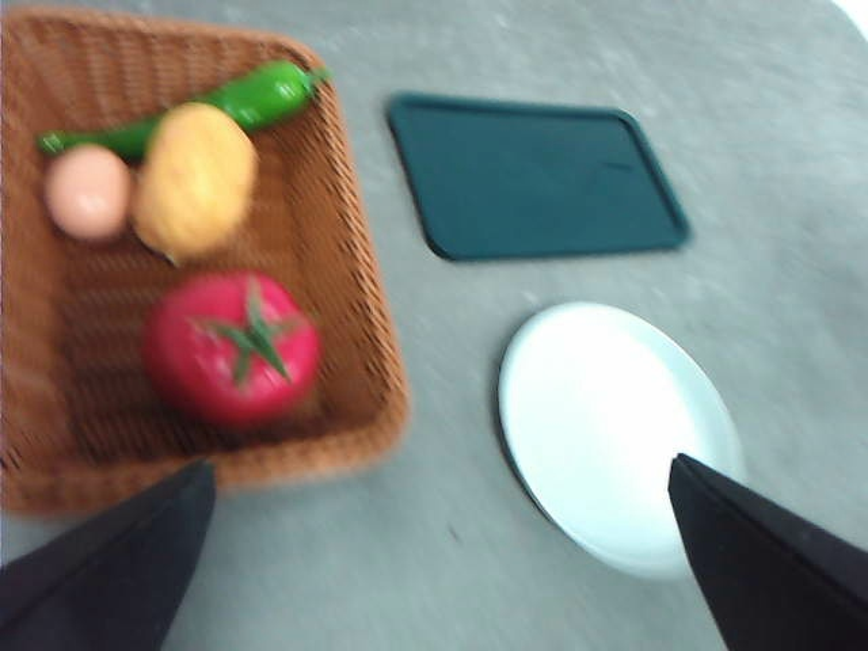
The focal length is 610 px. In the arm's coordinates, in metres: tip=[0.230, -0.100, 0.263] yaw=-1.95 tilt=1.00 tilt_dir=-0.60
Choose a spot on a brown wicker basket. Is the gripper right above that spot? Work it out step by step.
Brown wicker basket: at (88, 434)
Spot straight below the gripper: (293, 643)
Offset right in the image ≈ -0.118 m
Offset up in the image ≈ 0.090 m
Image right, in the arm's axes = (cos(yaw), sin(yaw)) = (cos(-1.95), sin(-1.95)) = (-0.370, -0.929)
Image up, in the arm's axes = (-sin(yaw), cos(yaw)) = (0.929, -0.370)
Move = offset right × image right + offset up × image up = -0.118 × (-0.370, -0.929) + 0.090 × (0.929, -0.370) = (0.127, 0.076) m
Goal = tip + move = (0.230, -0.100) + (0.127, 0.076) = (0.357, -0.024) m
Distance to move = √(0.127² + 0.076²) = 0.148 m
Lined up (within 0.02 m)? 0.148 ≥ 0.02, so no
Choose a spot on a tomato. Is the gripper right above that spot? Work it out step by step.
Tomato: at (231, 346)
Spot straight below the gripper: (293, 643)
Offset right in the image ≈ -0.055 m
Offset up in the image ≈ 0.115 m
Image right, in the arm's axes = (cos(yaw), sin(yaw)) = (cos(-1.95), sin(-1.95)) = (-0.370, -0.929)
Image up, in the arm's axes = (-sin(yaw), cos(yaw)) = (0.929, -0.370)
Move = offset right × image right + offset up × image up = -0.055 × (-0.370, -0.929) + 0.115 × (0.929, -0.370) = (0.127, 0.009) m
Goal = tip + move = (0.230, -0.100) + (0.127, 0.009) = (0.357, -0.091) m
Distance to move = √(0.127² + 0.009²) = 0.127 m
Lined up (within 0.02 m)? 0.127 ≥ 0.02, so no
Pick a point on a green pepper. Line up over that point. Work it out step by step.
Green pepper: at (278, 88)
Spot straight below the gripper: (293, 643)
Offset right in the image ≈ -0.062 m
Offset up in the image ≈ 0.305 m
Image right, in the arm's axes = (cos(yaw), sin(yaw)) = (cos(-1.95), sin(-1.95)) = (-0.370, -0.929)
Image up, in the arm's axes = (-sin(yaw), cos(yaw)) = (0.929, -0.370)
Move = offset right × image right + offset up × image up = -0.062 × (-0.370, -0.929) + 0.305 × (0.929, -0.370) = (0.306, -0.055) m
Goal = tip + move = (0.230, -0.100) + (0.306, -0.055) = (0.536, -0.155) m
Distance to move = √(0.306² + (-0.055)²) = 0.311 m
Already lined up (within 0.02 m)? 0.311 ≥ 0.02, so no
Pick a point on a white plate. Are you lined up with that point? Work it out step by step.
White plate: at (604, 399)
Spot straight below the gripper: (293, 643)
Offset right in the image ≈ 0.202 m
Offset up in the image ≈ 0.168 m
Image right, in the arm's axes = (cos(yaw), sin(yaw)) = (cos(-1.95), sin(-1.95)) = (-0.370, -0.929)
Image up, in the arm's axes = (-sin(yaw), cos(yaw)) = (0.929, -0.370)
Move = offset right × image right + offset up × image up = 0.202 × (-0.370, -0.929) + 0.168 × (0.929, -0.370) = (0.081, -0.250) m
Goal = tip + move = (0.230, -0.100) + (0.081, -0.250) = (0.311, -0.350) m
Distance to move = √(0.081² + (-0.250)²) = 0.263 m
Lined up (within 0.02 m)? 0.263 ≥ 0.02, so no
